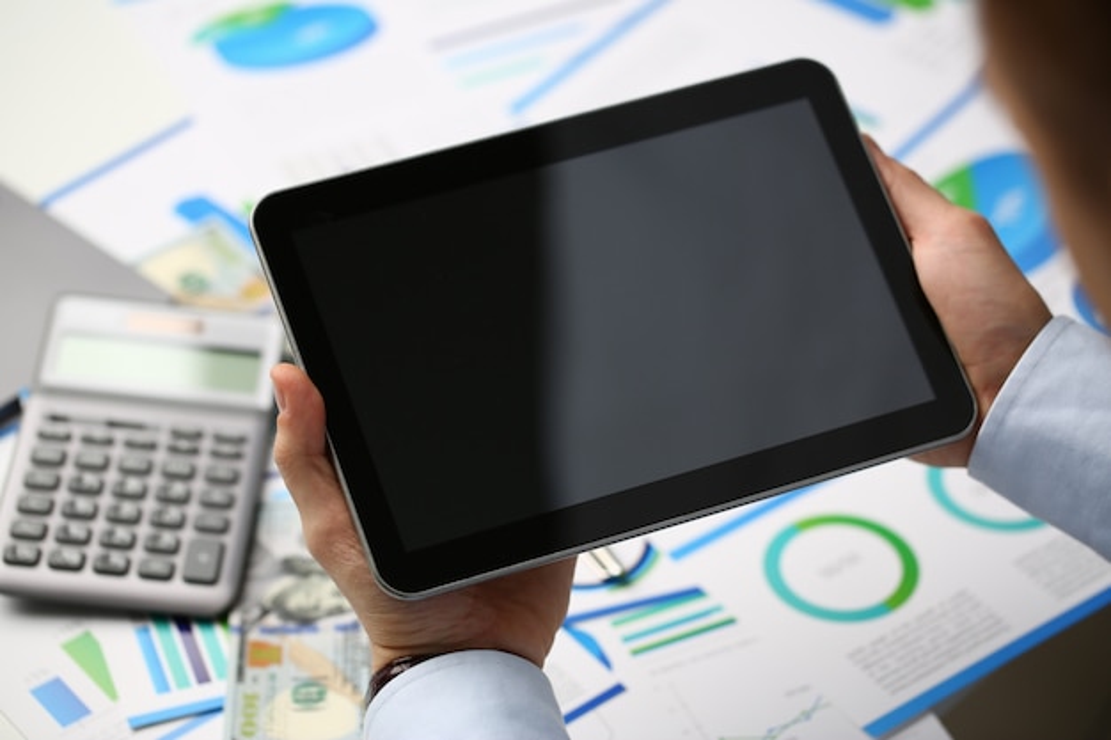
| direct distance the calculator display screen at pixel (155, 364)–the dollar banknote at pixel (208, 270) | 99 millimeters |
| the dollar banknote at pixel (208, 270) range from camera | 1038 millimeters |
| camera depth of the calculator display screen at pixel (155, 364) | 952 millimeters |
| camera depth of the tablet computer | 855 millimeters |
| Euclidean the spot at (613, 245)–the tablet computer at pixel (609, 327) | 36 millimeters |
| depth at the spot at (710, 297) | 864 millimeters |
